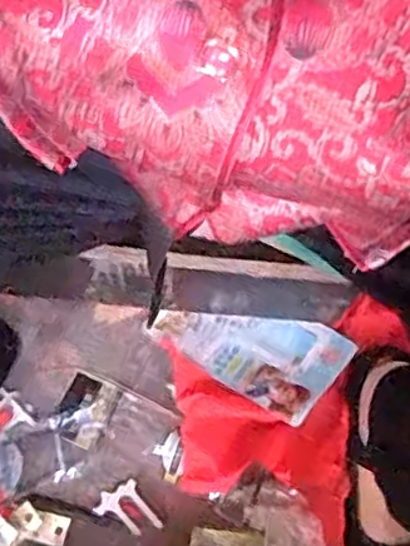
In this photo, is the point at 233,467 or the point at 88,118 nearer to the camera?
the point at 88,118

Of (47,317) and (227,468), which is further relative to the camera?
(47,317)

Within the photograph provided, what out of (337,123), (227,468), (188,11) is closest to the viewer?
(188,11)

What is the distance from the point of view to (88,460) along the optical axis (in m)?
0.666

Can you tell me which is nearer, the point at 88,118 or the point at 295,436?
the point at 88,118

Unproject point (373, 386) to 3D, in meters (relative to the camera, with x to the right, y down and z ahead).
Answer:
(0.138, 0.094, 0.616)

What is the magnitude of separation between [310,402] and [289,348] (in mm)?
61

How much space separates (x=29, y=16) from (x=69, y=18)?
0.011 m

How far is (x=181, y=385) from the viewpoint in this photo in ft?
2.120

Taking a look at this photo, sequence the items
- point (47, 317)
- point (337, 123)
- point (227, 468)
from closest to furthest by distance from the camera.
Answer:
point (337, 123), point (227, 468), point (47, 317)

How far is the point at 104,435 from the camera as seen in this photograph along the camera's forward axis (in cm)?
67.3

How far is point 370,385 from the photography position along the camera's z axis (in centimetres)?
61.9

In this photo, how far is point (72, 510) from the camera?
652 millimetres

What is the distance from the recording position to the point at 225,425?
63.7cm

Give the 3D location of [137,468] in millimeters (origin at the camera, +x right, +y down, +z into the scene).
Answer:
(-61, 178, 667)

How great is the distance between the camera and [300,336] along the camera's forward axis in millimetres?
679

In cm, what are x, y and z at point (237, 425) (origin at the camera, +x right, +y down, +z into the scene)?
(2.8, 13.1, 63.7)

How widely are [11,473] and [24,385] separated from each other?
0.082 m

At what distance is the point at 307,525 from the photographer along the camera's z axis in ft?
2.070

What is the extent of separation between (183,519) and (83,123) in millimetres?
495

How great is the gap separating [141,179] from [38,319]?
0.423 metres

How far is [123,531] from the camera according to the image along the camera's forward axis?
64.8cm

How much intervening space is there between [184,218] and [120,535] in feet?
1.423
